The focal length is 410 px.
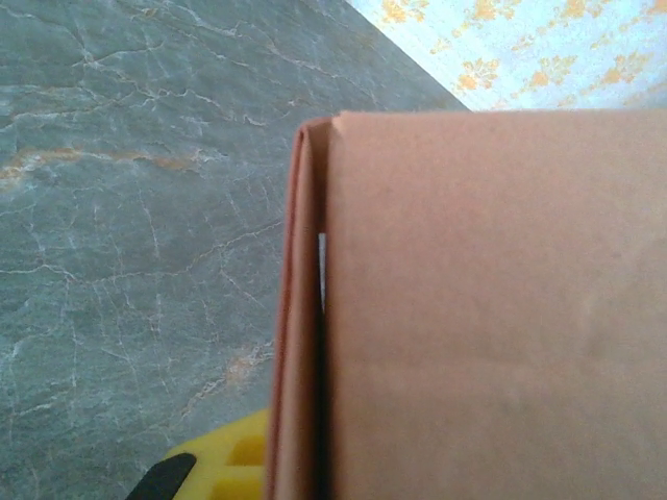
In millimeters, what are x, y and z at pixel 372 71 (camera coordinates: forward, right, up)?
(374, 40, 165)

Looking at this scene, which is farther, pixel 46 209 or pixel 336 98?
pixel 336 98

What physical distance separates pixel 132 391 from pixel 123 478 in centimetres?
2.8

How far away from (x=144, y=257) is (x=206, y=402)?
0.06 metres

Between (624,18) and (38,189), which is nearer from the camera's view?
(38,189)

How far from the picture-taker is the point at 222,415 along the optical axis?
0.548ft

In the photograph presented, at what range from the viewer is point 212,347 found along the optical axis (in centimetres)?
17.4

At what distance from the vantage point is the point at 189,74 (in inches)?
8.57

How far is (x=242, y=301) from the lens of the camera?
193mm

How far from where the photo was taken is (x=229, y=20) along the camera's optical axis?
0.26 m

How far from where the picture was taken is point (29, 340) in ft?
0.43

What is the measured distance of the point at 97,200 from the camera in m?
0.16

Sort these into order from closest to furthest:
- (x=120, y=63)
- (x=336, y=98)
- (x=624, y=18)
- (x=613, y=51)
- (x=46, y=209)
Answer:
(x=46, y=209) → (x=120, y=63) → (x=336, y=98) → (x=624, y=18) → (x=613, y=51)

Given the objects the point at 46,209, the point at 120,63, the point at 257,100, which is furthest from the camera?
the point at 257,100

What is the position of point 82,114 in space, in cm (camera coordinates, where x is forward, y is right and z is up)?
(16.9, -10.2, 5.7)

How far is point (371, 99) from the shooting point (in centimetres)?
35.4

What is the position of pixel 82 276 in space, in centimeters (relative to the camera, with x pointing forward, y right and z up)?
(14.9, -9.0, -0.9)

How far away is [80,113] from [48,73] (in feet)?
0.06

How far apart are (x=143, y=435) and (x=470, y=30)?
0.47 meters

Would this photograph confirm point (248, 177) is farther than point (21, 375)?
Yes

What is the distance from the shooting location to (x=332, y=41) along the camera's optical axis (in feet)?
1.12

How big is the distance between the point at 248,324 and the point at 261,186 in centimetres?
7.8
